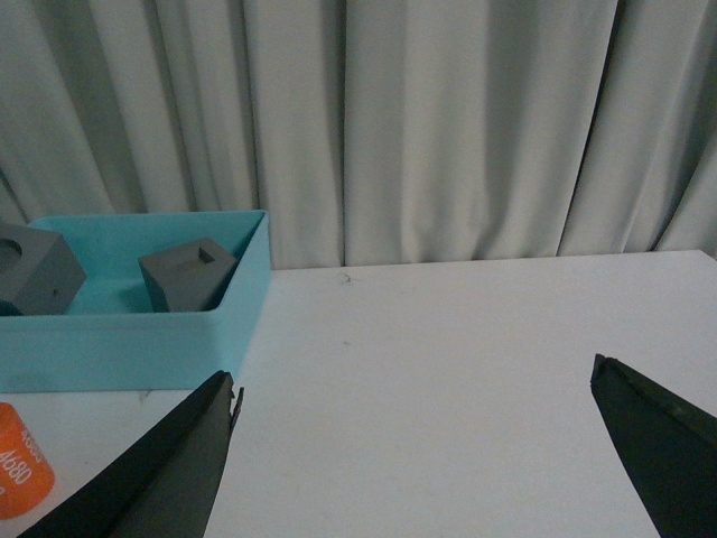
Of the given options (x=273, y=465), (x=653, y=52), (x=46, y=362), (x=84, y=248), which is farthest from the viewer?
(x=84, y=248)

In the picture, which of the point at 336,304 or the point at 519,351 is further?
the point at 336,304

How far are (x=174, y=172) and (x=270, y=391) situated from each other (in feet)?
1.029

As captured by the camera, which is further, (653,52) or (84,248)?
(84,248)

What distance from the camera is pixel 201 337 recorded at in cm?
41.1

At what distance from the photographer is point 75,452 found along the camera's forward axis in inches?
15.55

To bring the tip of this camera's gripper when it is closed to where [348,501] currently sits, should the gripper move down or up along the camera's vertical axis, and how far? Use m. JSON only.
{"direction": "down", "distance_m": 0.157}

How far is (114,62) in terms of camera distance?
18.91 inches

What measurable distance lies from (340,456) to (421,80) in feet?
1.350

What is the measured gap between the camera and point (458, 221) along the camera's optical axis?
62.5 cm

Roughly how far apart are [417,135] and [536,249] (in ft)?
0.844

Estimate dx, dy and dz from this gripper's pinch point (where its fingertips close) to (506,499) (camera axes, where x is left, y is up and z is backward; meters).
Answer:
(-0.108, -0.154, -0.247)

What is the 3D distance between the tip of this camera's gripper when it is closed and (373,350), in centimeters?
40.8

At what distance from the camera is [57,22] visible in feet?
1.601

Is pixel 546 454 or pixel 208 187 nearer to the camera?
pixel 546 454

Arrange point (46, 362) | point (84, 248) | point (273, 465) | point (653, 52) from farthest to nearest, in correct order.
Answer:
point (84, 248)
point (653, 52)
point (46, 362)
point (273, 465)

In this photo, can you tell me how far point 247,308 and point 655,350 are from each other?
1.492ft

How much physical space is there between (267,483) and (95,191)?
44.5cm

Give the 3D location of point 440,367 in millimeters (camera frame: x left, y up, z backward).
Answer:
(-87, -99, -478)

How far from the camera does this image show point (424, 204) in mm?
616

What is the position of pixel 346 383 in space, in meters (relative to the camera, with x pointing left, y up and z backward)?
(0.013, -0.113, -0.460)

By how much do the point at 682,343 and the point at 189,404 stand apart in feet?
1.878

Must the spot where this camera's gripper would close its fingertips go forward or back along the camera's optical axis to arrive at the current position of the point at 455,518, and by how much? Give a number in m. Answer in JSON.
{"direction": "forward", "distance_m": 0.235}

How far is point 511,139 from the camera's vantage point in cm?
56.0

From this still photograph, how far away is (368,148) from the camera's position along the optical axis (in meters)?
0.552

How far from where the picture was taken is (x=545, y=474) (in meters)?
0.364

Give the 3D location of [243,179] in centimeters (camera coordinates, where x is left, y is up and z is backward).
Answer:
(15.0, 12.2, -57.7)
